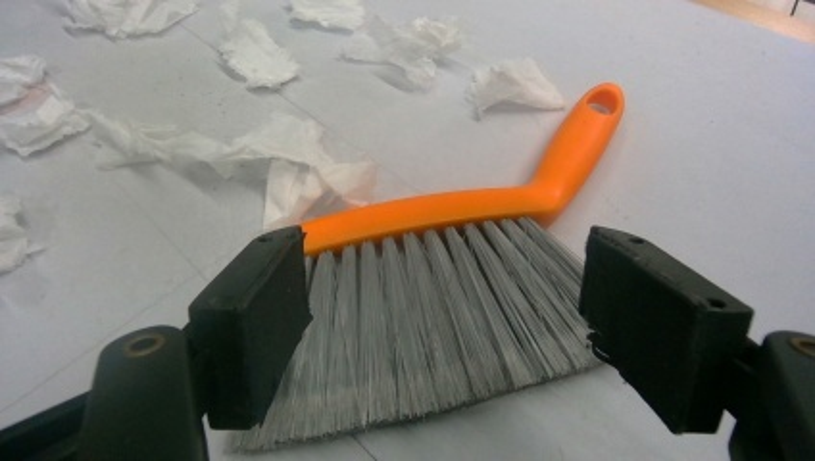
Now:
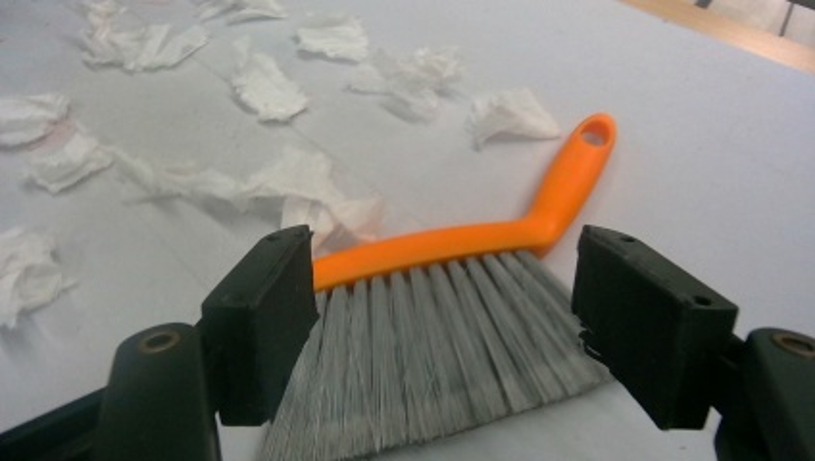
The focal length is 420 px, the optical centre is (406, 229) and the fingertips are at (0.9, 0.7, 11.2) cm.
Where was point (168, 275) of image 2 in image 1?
[143, 242]
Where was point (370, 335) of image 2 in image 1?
[358, 302]
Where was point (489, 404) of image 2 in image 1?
[488, 378]
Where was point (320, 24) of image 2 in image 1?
out of view
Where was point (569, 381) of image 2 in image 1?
[576, 354]
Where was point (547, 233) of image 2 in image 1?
[552, 200]
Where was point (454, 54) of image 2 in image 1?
[454, 24]
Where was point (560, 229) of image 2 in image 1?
[566, 197]
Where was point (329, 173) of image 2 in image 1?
[319, 139]
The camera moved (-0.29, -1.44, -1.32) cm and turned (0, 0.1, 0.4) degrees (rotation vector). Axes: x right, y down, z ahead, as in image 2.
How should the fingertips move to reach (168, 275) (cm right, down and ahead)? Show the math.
Match in image 1: (143, 242)
Lens distortion: small
With the camera's turn undone = (143, 242) rotated by (0, -0.1, -0.4) degrees = (142, 244)
Disparity in y = 244 − 275 = -31 px
Pixels from centre = 244 − 229 = 15 px
Depth = (focal length × move down − pixels from centre × move ahead) ÷ disparity = (420 × (-1.44) − 15 × (-1.32)) ÷ (-31) = (-604.8 − (-19.8)) ÷ (-31) = -585 ÷ (-31) = 18.9 cm
Right of the camera = (x − centre x) × depth ÷ focal length = (168 − 406) × 18.9 ÷ 420 = -10.7 cm
Down from the camera = (y − centre y) × depth ÷ focal length = (275 − 229) × 18.9 ÷ 420 = 2.1 cm
Offset = (right, down, depth) − fingertips = (-10.7, 2.1, 18.9) − (0.9, 0.7, 11.2) = (-11.6, 1.4, 7.7) cm
Is that point where the fingertips would close? no
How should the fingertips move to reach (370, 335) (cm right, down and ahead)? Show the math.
Match in image 1: (358, 302)
Lens distortion: small
With the camera's turn undone = (358, 302) rotated by (0, -0.1, -0.4) degrees = (358, 302)
Disparity in y = 302 − 335 = -33 px
Pixels from centre = 302 − 229 = 73 px
Depth = (focal length × move down − pixels from centre × move ahead) ÷ disparity = (420 × (-1.44) − 73 × (-1.32)) ÷ (-33) = (-604.8 − (-96.36)) ÷ (-33) = -508.44 ÷ (-33) = 15.4 cm
Right of the camera = (x − centre x) × depth ÷ focal length = (370 − 406) × 15.4 ÷ 420 = -1.3 cm
Down from the camera = (y − centre y) × depth ÷ focal length = (335 − 229) × 15.4 ÷ 420 = 3.9 cm
Offset = (right, down, depth) − fingertips = (-1.3, 3.9, 15.4) − (0.9, 0.7, 11.2) = (-2.2, 3.2, 4.2) cm
Is that point where the fingertips would close? no
